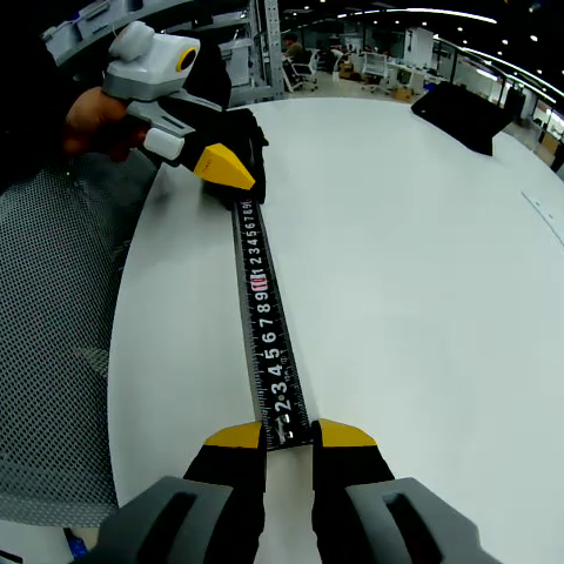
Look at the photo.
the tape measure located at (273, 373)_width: 0.024 m
